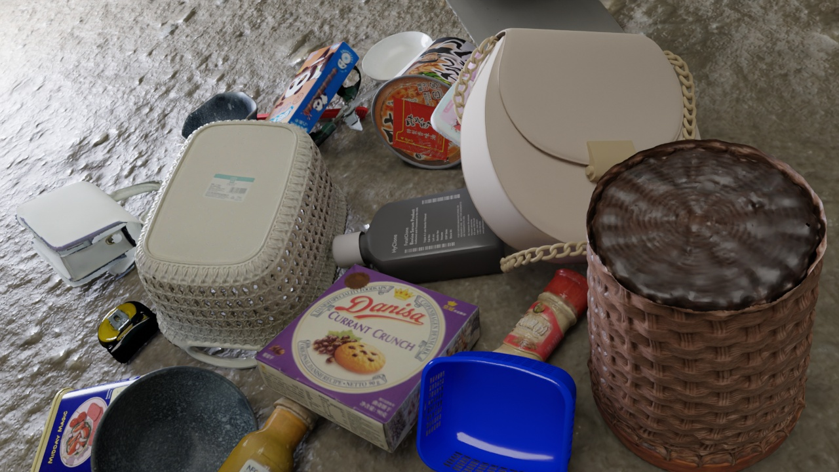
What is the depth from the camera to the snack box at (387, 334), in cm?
53.6
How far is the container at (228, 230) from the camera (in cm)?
62.8
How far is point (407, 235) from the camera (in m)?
0.60
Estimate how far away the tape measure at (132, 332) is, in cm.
66.9
